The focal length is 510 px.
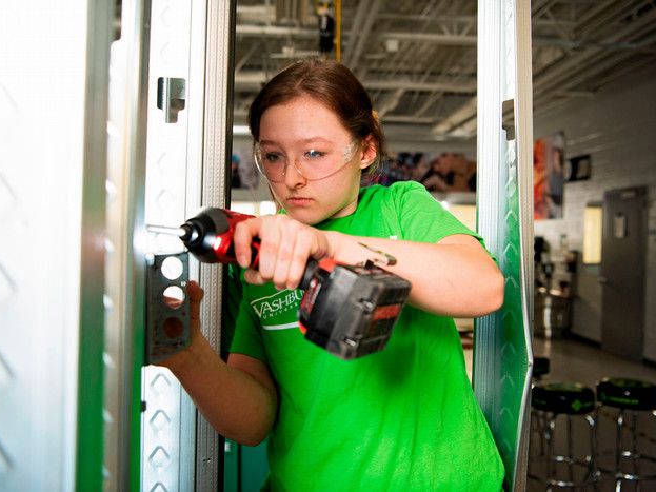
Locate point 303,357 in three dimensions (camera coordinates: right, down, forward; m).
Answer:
(-0.05, 0.24, 1.08)

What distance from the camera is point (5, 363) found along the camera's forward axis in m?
0.44

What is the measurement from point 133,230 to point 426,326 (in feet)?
2.34

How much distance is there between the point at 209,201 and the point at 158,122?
0.71 feet

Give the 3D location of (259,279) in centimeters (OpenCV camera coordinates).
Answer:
(-11, 5, 79)

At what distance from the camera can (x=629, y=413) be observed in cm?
570

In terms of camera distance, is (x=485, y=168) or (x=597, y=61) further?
(x=597, y=61)

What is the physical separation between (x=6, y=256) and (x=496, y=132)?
1.12 meters

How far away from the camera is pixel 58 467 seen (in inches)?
17.9

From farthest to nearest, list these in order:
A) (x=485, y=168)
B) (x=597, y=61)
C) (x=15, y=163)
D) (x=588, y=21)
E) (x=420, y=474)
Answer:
(x=597, y=61)
(x=588, y=21)
(x=485, y=168)
(x=420, y=474)
(x=15, y=163)

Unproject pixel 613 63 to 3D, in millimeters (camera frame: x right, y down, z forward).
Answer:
(3973, -2535, 7024)

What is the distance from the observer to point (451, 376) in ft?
3.56

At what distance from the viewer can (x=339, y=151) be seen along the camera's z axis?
1066mm

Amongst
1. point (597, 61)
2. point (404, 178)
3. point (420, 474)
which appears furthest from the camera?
point (404, 178)

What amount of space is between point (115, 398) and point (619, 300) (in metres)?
8.51

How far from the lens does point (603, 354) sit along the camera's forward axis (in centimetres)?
788

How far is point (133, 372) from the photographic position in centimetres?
54

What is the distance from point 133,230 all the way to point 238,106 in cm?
1079

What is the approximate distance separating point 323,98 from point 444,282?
472mm

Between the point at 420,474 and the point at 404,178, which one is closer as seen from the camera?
the point at 420,474

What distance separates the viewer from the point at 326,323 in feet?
2.26

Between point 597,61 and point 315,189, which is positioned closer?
point 315,189

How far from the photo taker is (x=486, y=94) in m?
1.27
